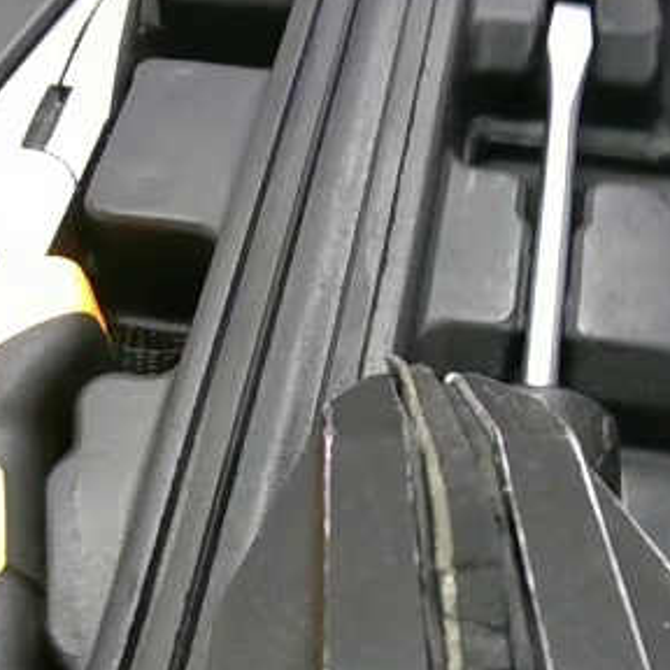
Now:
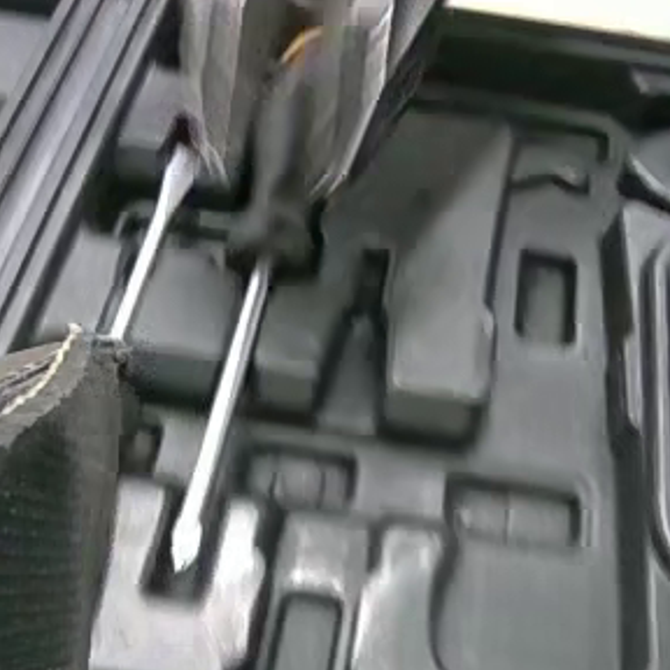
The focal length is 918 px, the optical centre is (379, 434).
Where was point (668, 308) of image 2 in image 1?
out of view
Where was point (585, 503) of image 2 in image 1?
out of view
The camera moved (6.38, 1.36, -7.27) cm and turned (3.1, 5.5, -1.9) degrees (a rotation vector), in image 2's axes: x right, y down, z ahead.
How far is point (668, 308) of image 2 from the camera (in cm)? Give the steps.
Same point in image 1: out of view, so can't triangulate
Estimated depth ≈ 20.4 cm
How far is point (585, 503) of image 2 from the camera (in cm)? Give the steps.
Same point in image 1: out of view, so can't triangulate
Estimated depth ≈ 18.9 cm
